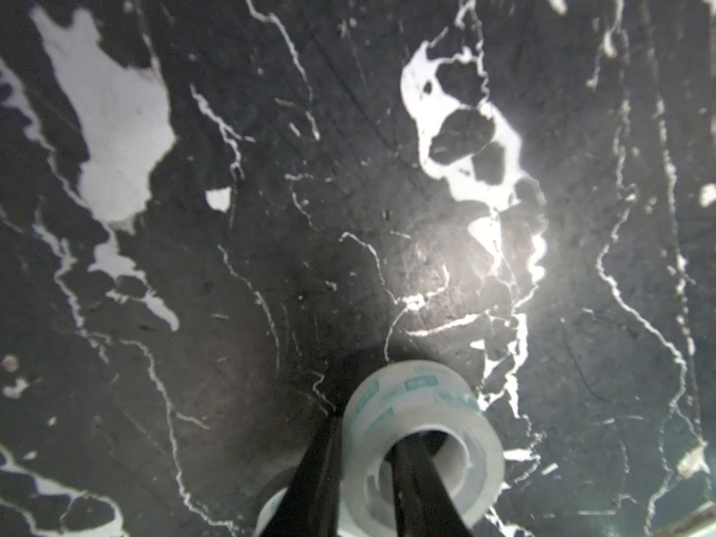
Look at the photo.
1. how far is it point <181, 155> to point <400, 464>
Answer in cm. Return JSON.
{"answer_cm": 9}
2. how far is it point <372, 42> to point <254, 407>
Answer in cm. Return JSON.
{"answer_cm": 9}
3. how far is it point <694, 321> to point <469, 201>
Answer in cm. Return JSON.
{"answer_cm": 9}
